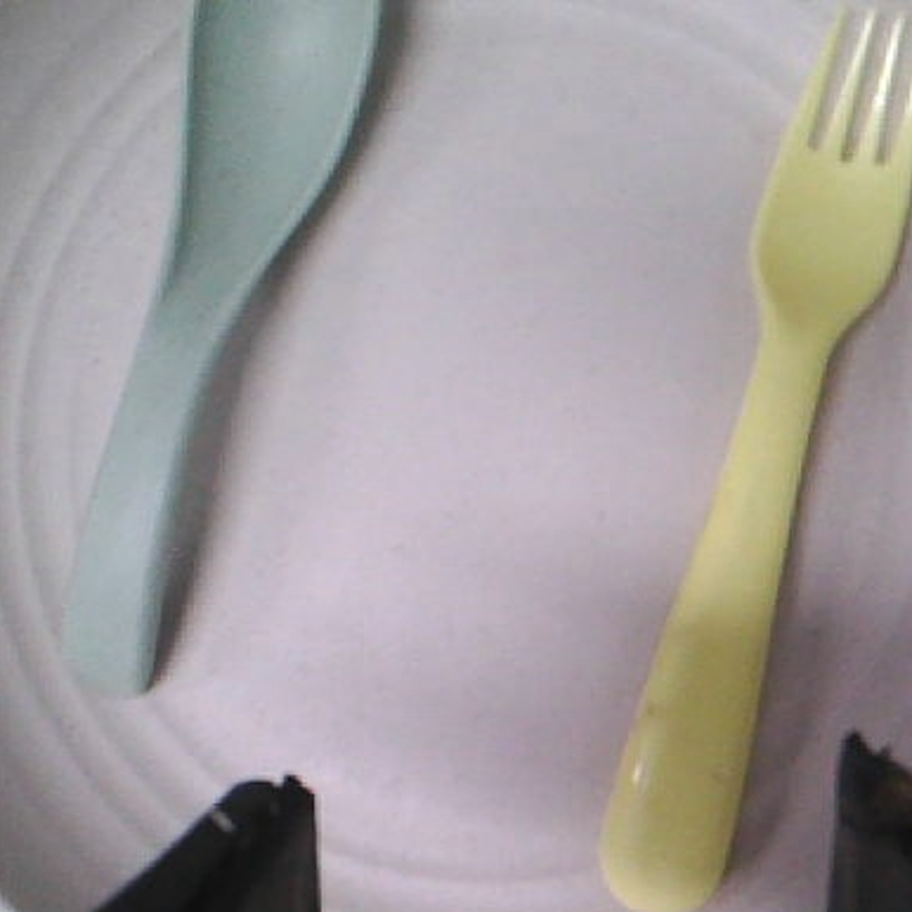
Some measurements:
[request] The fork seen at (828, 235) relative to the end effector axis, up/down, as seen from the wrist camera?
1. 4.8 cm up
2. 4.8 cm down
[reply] 1
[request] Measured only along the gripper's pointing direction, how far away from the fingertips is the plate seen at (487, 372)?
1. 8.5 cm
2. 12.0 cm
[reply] 2
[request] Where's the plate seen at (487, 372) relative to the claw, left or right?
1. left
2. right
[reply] 1
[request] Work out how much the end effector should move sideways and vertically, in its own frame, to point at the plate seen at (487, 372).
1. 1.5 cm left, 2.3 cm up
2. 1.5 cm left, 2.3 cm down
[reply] 1
